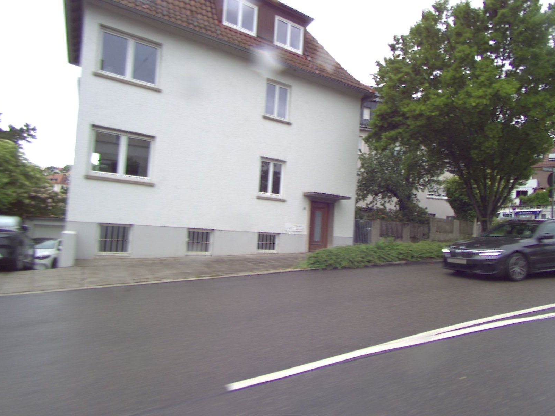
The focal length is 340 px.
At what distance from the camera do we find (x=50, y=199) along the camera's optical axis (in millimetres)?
16640

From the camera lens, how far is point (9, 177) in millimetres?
15621

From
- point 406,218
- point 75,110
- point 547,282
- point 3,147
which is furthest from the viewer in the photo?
point 406,218

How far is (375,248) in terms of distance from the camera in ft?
37.5

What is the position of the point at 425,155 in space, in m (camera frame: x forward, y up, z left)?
(17.33, 2.60, -7.64)

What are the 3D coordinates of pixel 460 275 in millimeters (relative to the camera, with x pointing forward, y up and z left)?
(8350, -1637, -4593)

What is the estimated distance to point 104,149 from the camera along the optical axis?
14.7 m

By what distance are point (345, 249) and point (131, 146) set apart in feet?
33.7

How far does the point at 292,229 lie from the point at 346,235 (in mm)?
2947

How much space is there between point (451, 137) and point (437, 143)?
0.96m

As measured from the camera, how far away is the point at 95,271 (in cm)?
852

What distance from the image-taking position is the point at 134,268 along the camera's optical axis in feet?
29.5

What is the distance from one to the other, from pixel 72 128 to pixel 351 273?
891 cm

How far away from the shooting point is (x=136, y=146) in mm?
15268

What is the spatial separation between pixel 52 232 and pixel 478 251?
18.6 m

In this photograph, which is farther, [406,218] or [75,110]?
[406,218]

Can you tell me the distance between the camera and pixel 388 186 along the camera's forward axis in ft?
68.7

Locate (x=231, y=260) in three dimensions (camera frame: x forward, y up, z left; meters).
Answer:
(10.89, -1.62, 1.45)

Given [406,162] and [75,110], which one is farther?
[406,162]

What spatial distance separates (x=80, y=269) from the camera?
8.62 meters

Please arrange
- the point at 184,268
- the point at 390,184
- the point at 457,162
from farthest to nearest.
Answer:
the point at 390,184 > the point at 457,162 > the point at 184,268

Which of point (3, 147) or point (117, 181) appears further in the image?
point (3, 147)

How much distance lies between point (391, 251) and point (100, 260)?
9.19 m
